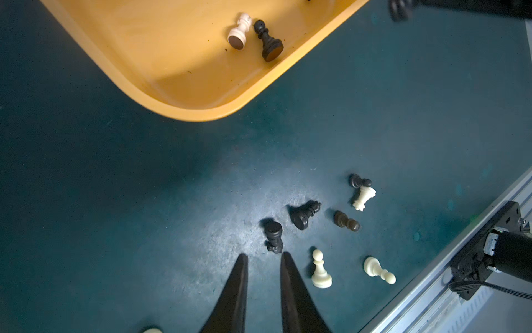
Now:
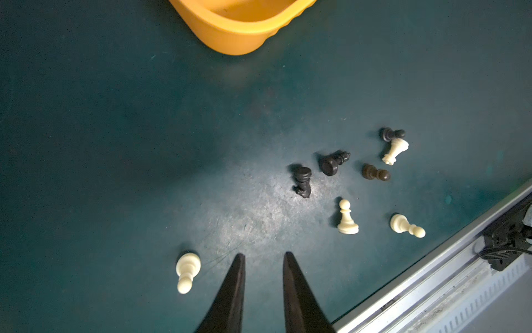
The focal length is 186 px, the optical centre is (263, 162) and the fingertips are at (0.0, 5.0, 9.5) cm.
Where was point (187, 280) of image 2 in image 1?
out of view
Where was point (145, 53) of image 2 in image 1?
[100, 119]
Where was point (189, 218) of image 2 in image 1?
[151, 290]
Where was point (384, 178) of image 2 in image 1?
[353, 229]
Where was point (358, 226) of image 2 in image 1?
[331, 277]
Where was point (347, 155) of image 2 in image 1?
[318, 206]
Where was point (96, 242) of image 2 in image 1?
out of view
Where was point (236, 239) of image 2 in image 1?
[204, 306]
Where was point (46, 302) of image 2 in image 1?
out of view
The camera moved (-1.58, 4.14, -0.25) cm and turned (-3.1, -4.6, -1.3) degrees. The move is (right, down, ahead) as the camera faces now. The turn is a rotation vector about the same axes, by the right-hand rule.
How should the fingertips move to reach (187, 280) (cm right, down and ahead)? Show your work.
Match in image 1: out of view, so can't triangulate
Depth ≈ 15.4 cm
Right of the camera ≈ -6.3 cm
Down from the camera ≈ 9.2 cm
From the fingertips = (right, down, depth) − fingertips = (-6.3, 9.2, 15.4) − (0.0, 5.0, 9.5) = (-6.3, 4.2, 5.9) cm
Between the fingers? no
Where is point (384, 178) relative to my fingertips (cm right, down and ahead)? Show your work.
Match in image 1: (353, 229)
Lens distortion: small, but non-square pixels can throw off triangulation
Depth ≈ 19.2 cm
Right of the camera = (x − centre x) × depth ÷ focal length = (384 − 263) × 19.2 ÷ 186 = 12.5 cm
Down from the camera = (y − centre y) × depth ÷ focal length = (178 − 162) × 19.2 ÷ 186 = 1.7 cm
From the fingertips = (right, down, depth) − fingertips = (12.5, 1.7, 19.2) − (0.0, 5.0, 9.5) = (12.5, -3.3, 9.7) cm
Between the fingers? no
